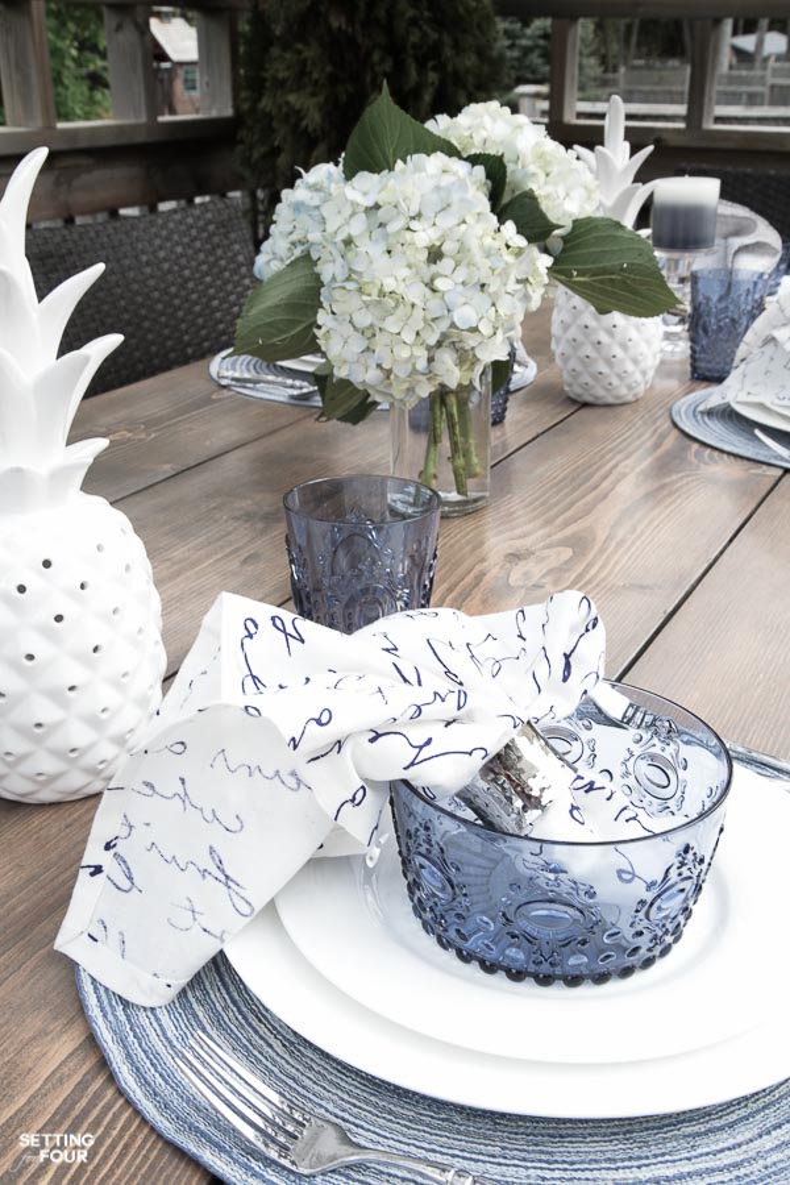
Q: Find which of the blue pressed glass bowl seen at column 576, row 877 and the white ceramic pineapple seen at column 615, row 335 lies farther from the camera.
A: The white ceramic pineapple
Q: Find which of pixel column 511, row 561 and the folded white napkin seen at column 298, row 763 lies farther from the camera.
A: Pixel column 511, row 561
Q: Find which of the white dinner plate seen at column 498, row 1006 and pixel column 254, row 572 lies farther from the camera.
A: Pixel column 254, row 572
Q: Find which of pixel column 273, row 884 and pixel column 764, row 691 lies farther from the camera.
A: Pixel column 764, row 691
